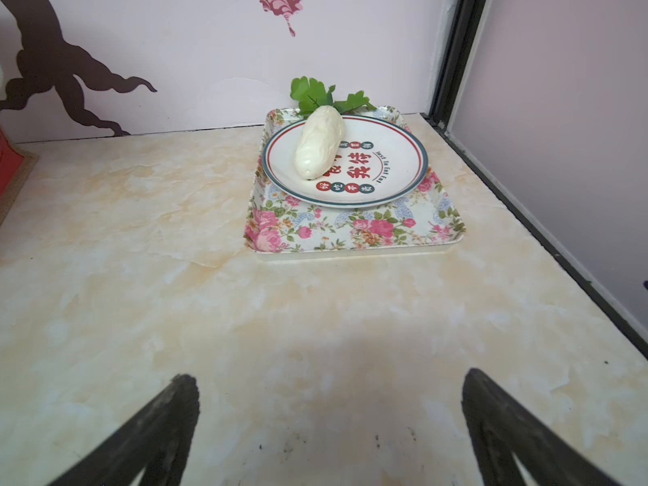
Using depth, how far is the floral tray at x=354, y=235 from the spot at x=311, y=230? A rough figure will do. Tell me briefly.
The distance is about 2 inches.
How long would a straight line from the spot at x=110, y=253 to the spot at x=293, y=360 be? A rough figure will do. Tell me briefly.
My estimate is 8 inches.
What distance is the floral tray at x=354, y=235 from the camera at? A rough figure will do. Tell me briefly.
I'd estimate 11 inches.
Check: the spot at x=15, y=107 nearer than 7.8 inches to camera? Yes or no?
No
